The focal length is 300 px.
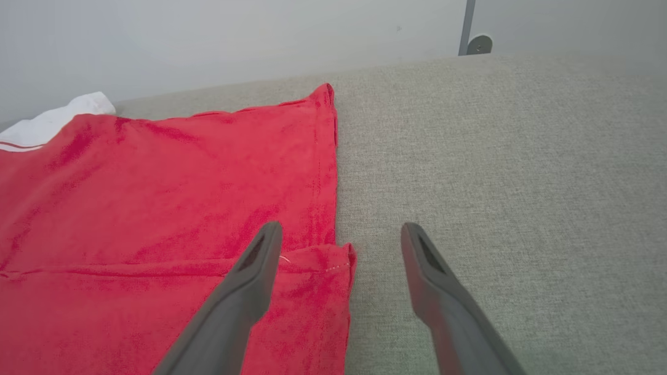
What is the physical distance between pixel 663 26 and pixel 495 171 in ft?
1.739

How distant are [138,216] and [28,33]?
1.686ft

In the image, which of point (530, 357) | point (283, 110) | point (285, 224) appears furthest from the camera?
point (283, 110)

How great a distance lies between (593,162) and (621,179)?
0.065ft

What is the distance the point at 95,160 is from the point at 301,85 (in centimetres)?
21.3

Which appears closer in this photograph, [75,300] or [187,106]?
[75,300]

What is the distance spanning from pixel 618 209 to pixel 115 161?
39.8 cm

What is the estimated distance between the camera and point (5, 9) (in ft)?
1.459

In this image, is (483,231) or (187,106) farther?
(187,106)

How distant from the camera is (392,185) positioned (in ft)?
0.717

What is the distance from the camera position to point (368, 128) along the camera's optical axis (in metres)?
0.260

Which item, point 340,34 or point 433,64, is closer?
point 433,64

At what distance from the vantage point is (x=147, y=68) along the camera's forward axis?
0.527 metres

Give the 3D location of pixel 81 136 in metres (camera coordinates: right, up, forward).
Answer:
(-0.244, 0.049, 0.290)

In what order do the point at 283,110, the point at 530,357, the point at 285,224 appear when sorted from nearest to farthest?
1. the point at 530,357
2. the point at 285,224
3. the point at 283,110

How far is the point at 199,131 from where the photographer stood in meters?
0.285

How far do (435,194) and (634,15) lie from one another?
52.6 centimetres

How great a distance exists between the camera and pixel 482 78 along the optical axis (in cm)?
29.0

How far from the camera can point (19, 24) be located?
0.464 m

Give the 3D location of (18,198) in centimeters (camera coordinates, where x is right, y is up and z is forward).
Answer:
(-28.2, -1.0, 26.5)

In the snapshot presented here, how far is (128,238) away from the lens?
8.69 inches

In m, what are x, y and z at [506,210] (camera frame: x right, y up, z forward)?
(0.113, -0.015, 0.197)

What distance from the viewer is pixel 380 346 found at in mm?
161
